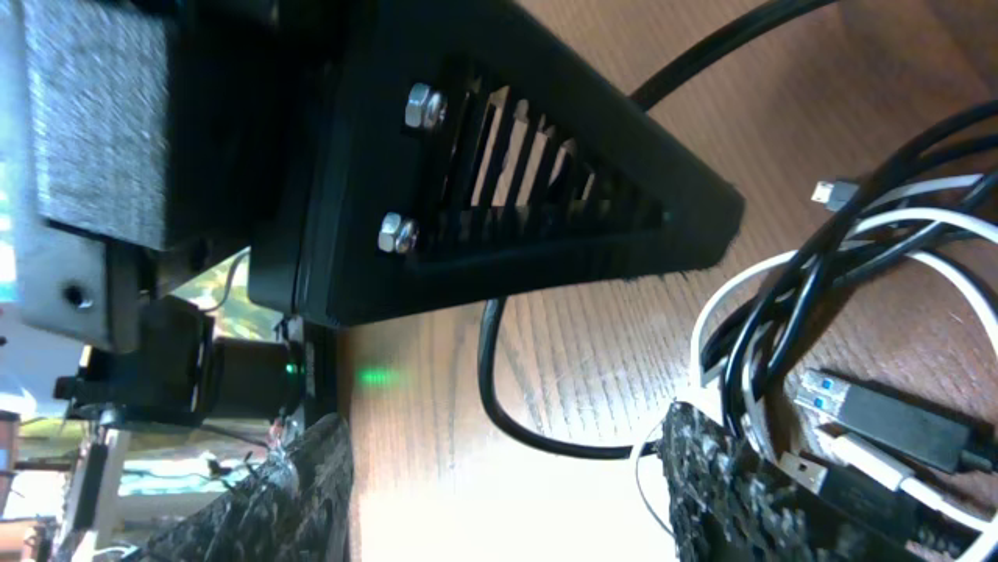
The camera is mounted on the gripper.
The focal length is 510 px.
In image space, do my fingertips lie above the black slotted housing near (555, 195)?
no
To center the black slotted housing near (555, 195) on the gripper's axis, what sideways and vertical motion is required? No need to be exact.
0.01 m right and 0.05 m up
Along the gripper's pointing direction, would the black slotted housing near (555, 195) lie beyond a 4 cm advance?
no
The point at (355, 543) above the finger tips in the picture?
no
